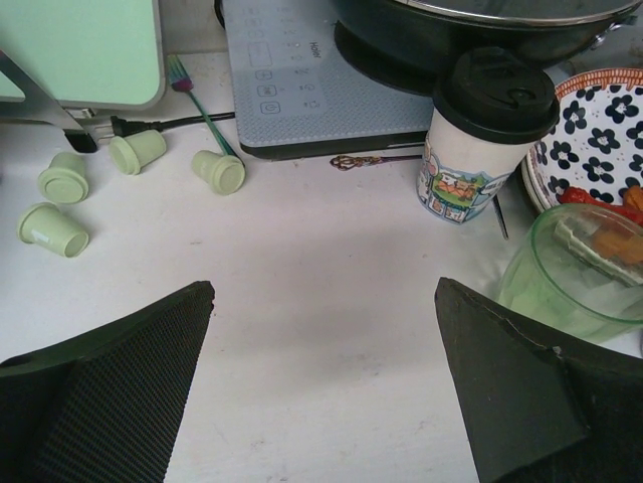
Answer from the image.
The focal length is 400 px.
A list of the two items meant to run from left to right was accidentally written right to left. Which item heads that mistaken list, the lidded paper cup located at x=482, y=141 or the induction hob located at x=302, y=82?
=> the lidded paper cup
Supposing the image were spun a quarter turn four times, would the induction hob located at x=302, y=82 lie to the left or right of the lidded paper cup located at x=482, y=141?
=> left
